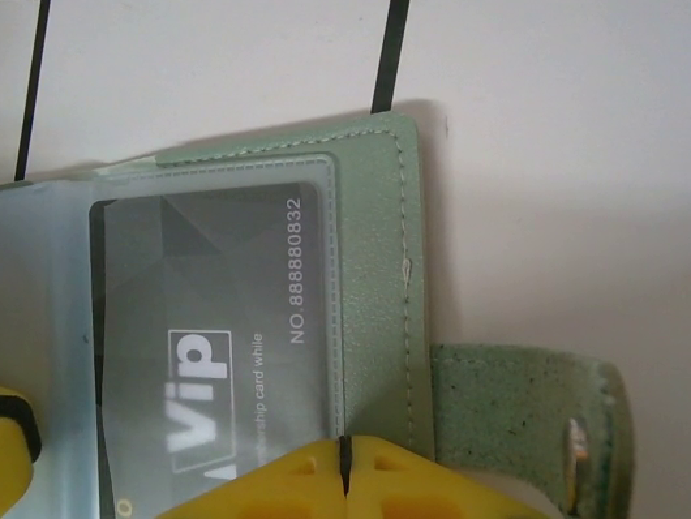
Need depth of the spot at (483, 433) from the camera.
3.4 inches
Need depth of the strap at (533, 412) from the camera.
3.3 inches
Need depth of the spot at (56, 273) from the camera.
4.6 inches
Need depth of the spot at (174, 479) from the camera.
4.1 inches
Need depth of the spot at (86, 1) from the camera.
5.2 inches
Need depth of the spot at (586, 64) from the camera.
3.4 inches
